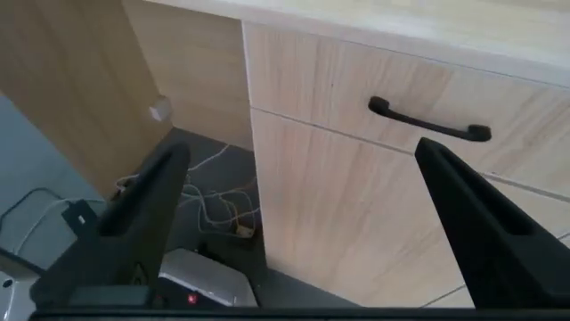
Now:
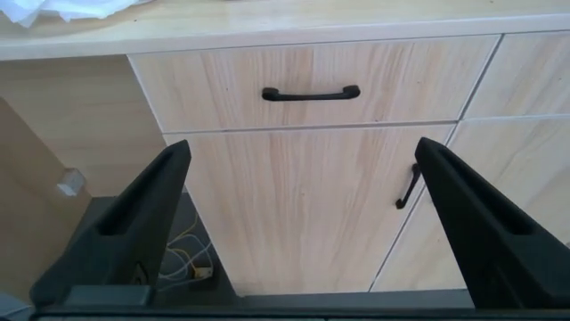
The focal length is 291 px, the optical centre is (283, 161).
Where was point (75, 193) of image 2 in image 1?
[160, 118]
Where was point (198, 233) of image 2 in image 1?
[251, 195]
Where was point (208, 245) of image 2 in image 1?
[257, 210]
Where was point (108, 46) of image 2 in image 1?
[226, 7]
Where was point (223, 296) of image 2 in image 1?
[255, 261]
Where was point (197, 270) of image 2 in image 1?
[239, 227]
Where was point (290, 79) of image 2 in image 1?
[409, 97]
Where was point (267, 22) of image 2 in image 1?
[409, 23]
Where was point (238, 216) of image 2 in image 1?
[294, 203]
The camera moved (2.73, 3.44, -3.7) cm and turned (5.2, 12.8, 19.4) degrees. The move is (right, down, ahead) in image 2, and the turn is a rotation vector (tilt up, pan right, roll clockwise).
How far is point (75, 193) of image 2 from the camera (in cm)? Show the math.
In image 1: (160, 118)
Lens distortion: small
Corrected for the turn = (160, 118) rotated by (-5.2, -12.8, -19.4) degrees = (71, 201)
Shift in y = 201 − 193 = 8 px, too small to triangulate
Depth by eye ≈ 125.5 cm
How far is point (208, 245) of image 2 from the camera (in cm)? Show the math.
In image 1: (257, 210)
Lens distortion: small
Corrected for the turn = (257, 210) rotated by (-5.2, -12.8, -19.4) degrees = (213, 257)
Shift in y = 257 − 245 = 12 px
Pixels from centre = 257 − 161 = 96 px
Depth = (focal length × move down − pixels from centre × move ahead) / shift = (291 × 3.44 − 96 × (-3.7)) / 12 = (1001.04 − (-355.2)) / 12 = 1356.24 / 12 = 113.0 cm
